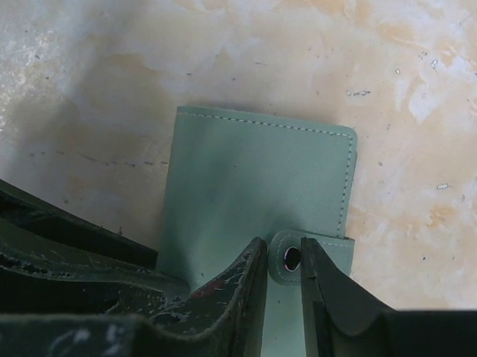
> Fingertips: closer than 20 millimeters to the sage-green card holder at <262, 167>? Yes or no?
No
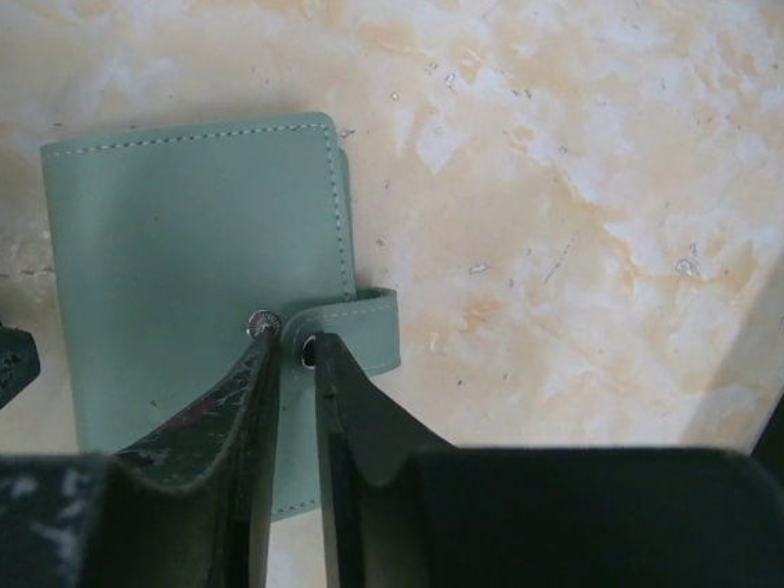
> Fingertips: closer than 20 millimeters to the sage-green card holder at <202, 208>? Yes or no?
No
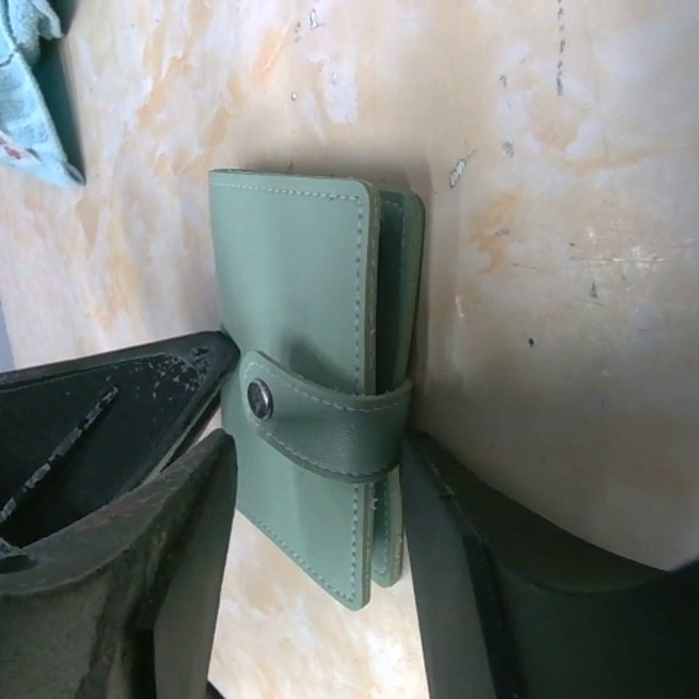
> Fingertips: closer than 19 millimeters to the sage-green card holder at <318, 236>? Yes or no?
No
